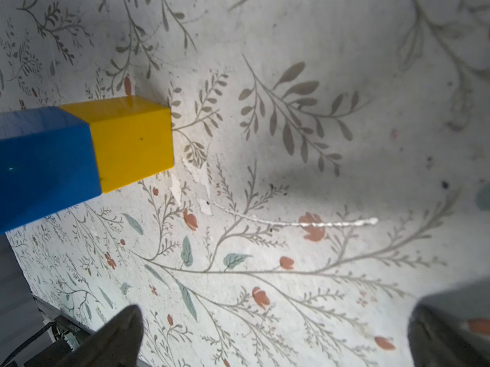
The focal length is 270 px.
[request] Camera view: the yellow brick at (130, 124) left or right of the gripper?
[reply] left
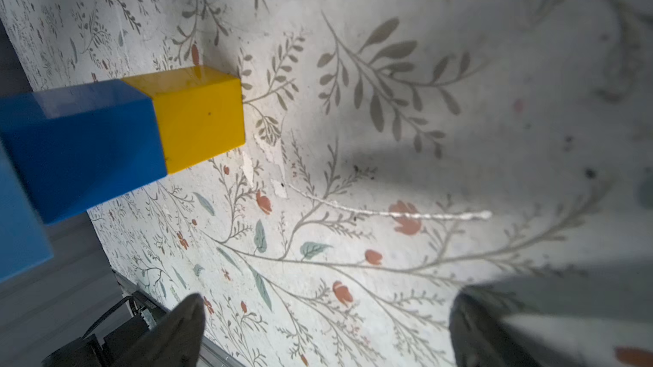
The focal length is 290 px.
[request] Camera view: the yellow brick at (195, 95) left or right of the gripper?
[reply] left
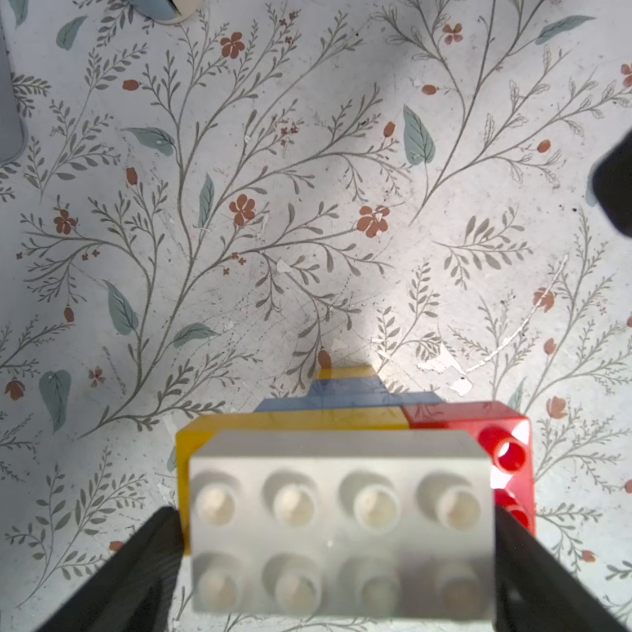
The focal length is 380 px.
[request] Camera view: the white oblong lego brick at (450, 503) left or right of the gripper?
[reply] right
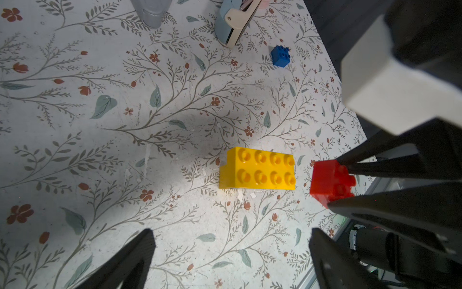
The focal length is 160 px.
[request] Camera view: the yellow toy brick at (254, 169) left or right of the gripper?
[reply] right
